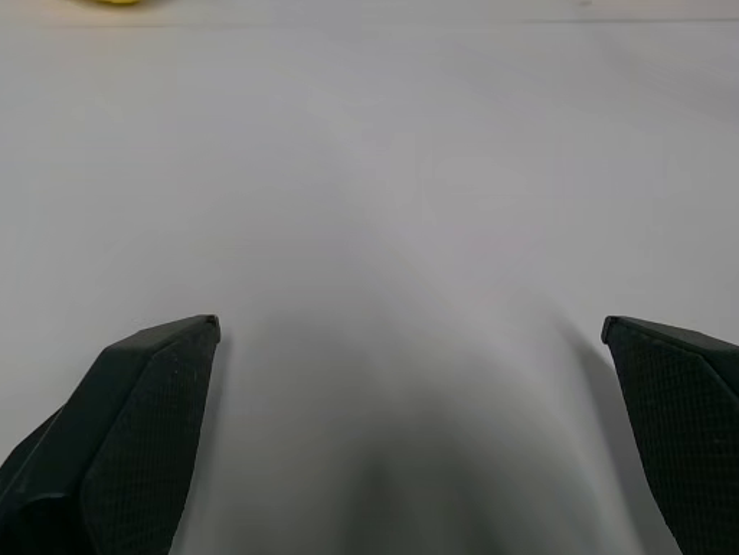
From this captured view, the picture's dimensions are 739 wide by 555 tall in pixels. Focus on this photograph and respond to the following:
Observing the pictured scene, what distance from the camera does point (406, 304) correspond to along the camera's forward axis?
13.0cm

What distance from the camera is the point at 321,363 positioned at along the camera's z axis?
4.55 inches

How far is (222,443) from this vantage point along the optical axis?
0.100 m

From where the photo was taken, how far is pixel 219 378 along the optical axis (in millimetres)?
110

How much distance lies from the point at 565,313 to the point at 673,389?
0.175 feet

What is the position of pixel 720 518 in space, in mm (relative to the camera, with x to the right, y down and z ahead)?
(42, 29, 66)

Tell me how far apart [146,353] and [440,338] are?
0.068 m

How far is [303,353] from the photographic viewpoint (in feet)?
0.383

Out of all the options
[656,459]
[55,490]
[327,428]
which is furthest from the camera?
[327,428]

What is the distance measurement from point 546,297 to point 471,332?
0.074 ft

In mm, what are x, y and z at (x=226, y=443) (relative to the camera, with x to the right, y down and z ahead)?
(-26, 30, 101)

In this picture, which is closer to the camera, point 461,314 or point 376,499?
point 376,499

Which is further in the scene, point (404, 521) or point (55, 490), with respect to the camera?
point (404, 521)

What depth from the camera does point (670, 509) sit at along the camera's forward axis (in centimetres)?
7.7

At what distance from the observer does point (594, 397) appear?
11.5 centimetres

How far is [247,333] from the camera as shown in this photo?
0.389 feet

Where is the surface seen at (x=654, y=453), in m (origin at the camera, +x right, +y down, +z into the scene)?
(0.042, 0.026, 0.082)

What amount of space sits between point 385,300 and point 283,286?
0.023m

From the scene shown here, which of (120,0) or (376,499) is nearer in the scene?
(376,499)

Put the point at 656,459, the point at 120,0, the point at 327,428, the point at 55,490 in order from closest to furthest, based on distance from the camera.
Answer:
1. the point at 55,490
2. the point at 656,459
3. the point at 327,428
4. the point at 120,0

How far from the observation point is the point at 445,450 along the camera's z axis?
0.105 metres

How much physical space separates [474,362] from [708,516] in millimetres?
55

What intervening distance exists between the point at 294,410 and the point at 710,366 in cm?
6.9
